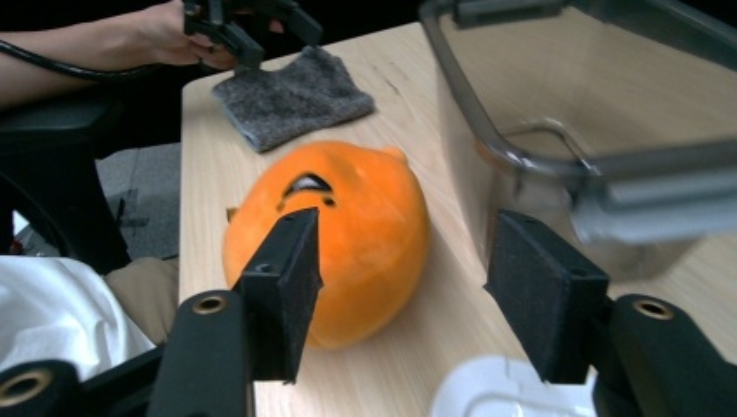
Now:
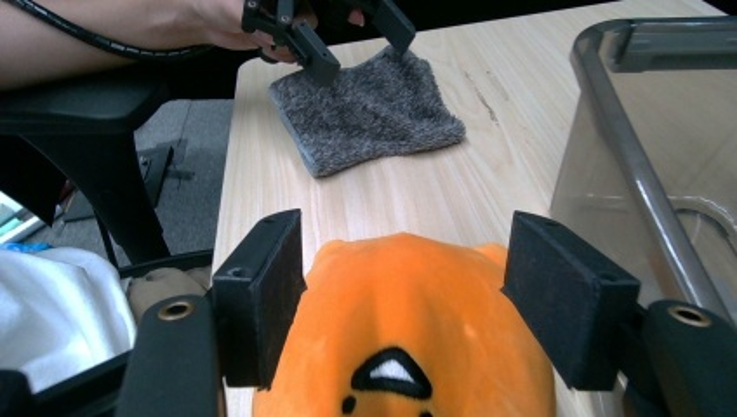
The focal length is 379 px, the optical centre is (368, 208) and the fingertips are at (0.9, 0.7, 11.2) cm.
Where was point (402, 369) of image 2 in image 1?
[312, 181]
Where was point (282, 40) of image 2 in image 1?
[217, 39]
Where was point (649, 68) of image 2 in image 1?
[477, 24]
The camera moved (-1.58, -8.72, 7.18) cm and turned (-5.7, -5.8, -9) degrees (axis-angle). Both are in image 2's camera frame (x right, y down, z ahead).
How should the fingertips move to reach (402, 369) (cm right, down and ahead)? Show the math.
Same point in image 1: (312, 181)
Lens distortion: small
With the camera's turn undone = (312, 181) rotated by (5.7, 5.8, 9) degrees = (358, 138)
Disparity in y = 138 - 369 = -231 px
Pixels from centre = 138 - 208 = -70 px
Depth = (focal length × move down - pixels from centre × move ahead) / disparity = (379 × (-8.72) - (-70) × 7.18) / (-231) = (-3304.88 - (-502.6)) / (-231) = -2802.28 / (-231) = 12.1 cm
Right of the camera = (x - centre x) × depth / focal length = (402 - 368) × 12.1 / 379 = 1.1 cm
Down from the camera = (y - centre y) × depth / focal length = (369 - 208) × 12.1 / 379 = 5.1 cm
Offset = (right, down, depth) - fingertips = (1.1, 5.1, 12.1) - (0.9, 0.7, 11.2) = (0.2, 4.4, 0.9) cm
Between the fingers? no
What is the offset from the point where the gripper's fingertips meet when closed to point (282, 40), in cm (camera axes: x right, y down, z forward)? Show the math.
Same point in image 1: (217, 39)
Lens distortion: small
With the camera's turn undone = (217, 39) rotated by (5.7, 5.8, 9) degrees = (284, -22)
Disparity in y = -22 - 40 = -62 px
Pixels from centre = -22 - 208 = -230 px
Depth = (focal length × move down - pixels from centre × move ahead) / disparity = (379 × (-8.72) - (-230) × 7.18) / (-62) = (-3304.88 - (-1651.4)) / (-62) = -1653.48 / (-62) = 26.7 cm
Right of the camera = (x - centre x) × depth / focal length = (282 - 368) × 26.7 / 379 = -6.1 cm
Down from the camera = (y - centre y) × depth / focal length = (40 - 208) × 26.7 / 379 = -11.8 cm
Offset = (right, down, depth) - fingertips = (-6.1, -11.8, 26.7) - (0.9, 0.7, 11.2) = (-7.0, -12.5, 15.5) cm
Between the fingers? no
